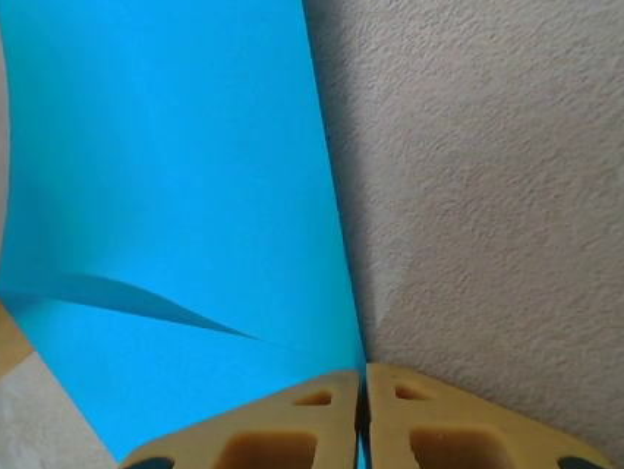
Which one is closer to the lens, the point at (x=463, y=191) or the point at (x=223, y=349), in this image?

It's the point at (x=463, y=191).

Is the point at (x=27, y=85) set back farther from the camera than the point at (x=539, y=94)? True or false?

True

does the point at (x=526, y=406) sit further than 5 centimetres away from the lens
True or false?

True

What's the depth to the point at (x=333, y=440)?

Its depth is about 7 centimetres.

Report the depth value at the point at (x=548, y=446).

That's 7 centimetres.

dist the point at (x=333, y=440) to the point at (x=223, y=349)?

5 centimetres or so.

